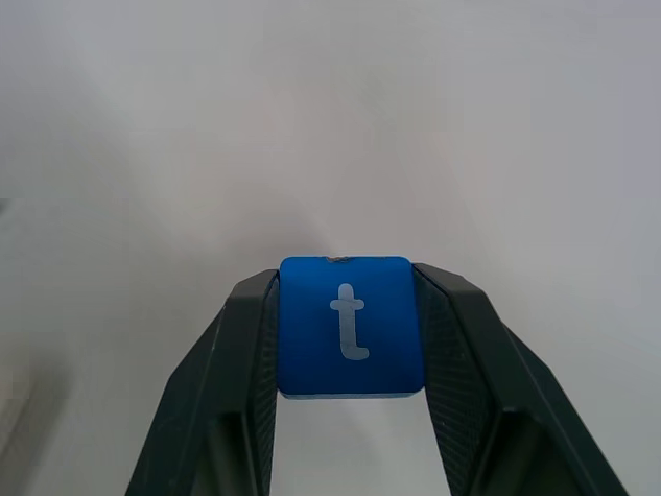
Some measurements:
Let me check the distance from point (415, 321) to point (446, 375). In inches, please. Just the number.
0.8
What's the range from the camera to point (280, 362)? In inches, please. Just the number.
3.5
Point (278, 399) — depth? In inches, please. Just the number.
3.6
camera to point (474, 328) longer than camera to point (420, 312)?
No
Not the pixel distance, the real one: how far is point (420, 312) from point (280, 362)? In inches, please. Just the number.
1.3
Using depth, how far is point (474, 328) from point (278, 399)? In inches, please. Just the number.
1.9
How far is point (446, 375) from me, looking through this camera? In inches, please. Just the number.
2.9
